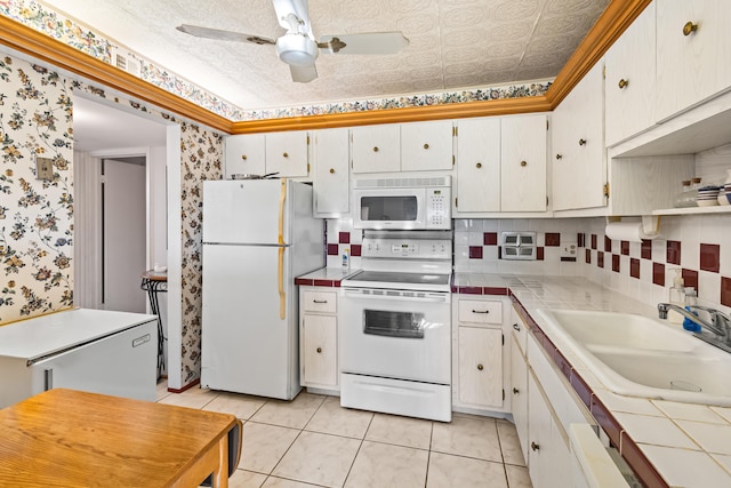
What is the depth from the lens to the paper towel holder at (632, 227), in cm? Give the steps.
Opposite edges: (605, 230), (659, 228)
Real size across the line of sight ≈ 25.6 cm
Size in pixels = sqrt((659 - 605)^2 + (230 - 228)^2) = 54 px
Focal length ≈ 340 px
Depth = focal length * real size / size in pixels = 340 * 25.6 / 54 = 161.2 cm
